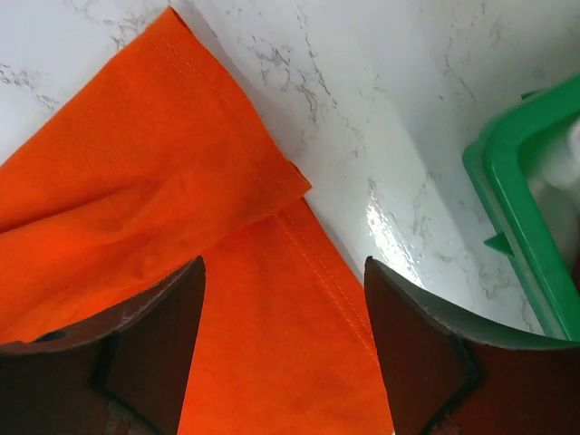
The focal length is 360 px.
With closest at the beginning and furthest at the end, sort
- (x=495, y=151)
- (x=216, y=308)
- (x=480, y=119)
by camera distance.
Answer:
(x=495, y=151) → (x=480, y=119) → (x=216, y=308)

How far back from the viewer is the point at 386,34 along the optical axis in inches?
7.17

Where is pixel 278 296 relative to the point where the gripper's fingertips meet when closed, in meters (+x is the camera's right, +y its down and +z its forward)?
(-0.004, 0.025, 0.057)

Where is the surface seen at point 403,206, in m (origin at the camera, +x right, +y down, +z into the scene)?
(0.064, -0.007, 0.197)

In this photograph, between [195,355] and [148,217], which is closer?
[148,217]

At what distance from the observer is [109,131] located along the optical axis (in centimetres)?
19.2

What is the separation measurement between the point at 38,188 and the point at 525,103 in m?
0.243

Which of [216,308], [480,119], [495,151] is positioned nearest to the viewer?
[495,151]

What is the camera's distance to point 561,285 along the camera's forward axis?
0.136 meters

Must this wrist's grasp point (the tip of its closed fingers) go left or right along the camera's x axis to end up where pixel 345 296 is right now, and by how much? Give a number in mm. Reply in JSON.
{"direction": "right", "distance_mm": 35}

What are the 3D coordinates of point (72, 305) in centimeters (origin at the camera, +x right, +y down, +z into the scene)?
(-12.0, 4.9, 19.6)

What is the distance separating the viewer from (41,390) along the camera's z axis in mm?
52

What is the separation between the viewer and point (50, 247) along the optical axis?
198 mm

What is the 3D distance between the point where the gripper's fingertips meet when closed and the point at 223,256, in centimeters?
6.8

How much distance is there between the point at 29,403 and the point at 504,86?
222 mm

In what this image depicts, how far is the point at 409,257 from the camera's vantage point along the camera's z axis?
0.202 meters

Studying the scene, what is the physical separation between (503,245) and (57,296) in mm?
243

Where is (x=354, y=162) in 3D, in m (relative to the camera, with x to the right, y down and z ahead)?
(0.037, -0.031, 0.195)

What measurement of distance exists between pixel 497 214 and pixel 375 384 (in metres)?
0.124

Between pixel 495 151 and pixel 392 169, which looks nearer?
pixel 495 151

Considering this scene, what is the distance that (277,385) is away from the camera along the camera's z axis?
216 mm

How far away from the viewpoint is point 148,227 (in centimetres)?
19.5

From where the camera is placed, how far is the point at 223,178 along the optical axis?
19.1cm

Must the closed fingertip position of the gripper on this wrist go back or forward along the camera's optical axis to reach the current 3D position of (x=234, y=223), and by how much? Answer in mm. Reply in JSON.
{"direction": "forward", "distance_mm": 47}

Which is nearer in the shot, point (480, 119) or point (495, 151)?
point (495, 151)

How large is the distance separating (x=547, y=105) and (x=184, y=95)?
16.2cm

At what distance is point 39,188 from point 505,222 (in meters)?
0.238
